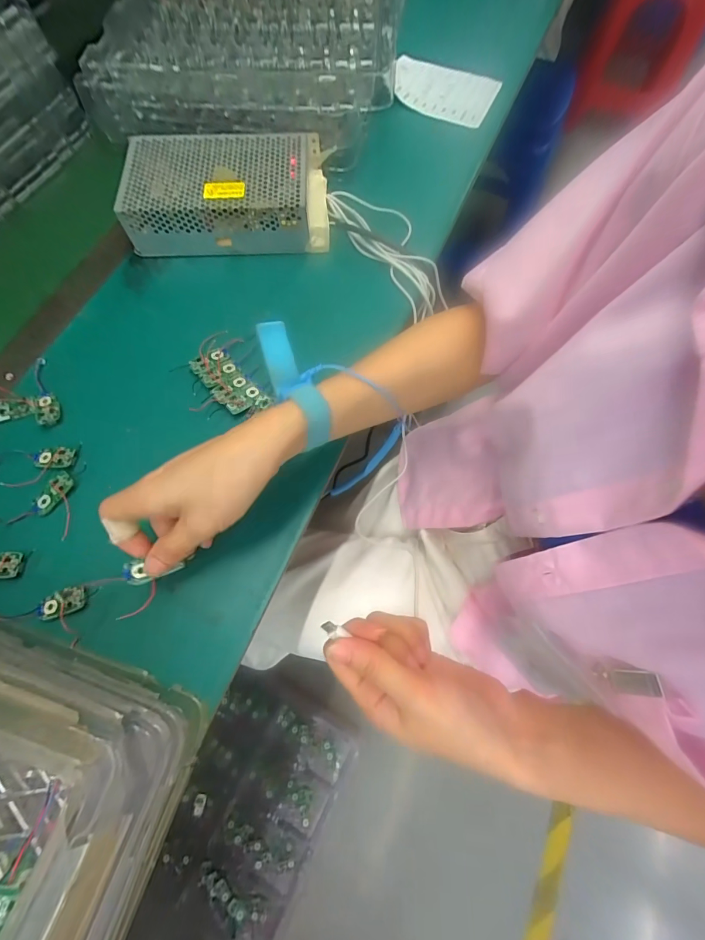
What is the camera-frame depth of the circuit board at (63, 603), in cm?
29.2
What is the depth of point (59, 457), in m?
0.331
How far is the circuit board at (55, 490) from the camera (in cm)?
32.1
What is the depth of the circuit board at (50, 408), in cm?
34.9
